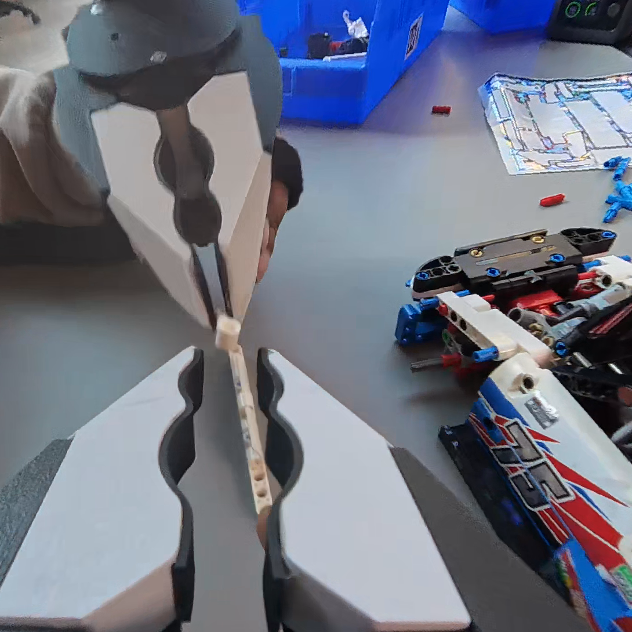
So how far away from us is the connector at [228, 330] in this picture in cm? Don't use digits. fifteen centimetres
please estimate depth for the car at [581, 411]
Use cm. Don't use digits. eighteen centimetres
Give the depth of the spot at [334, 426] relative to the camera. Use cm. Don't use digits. ten centimetres
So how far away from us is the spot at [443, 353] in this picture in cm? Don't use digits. twenty-six centimetres
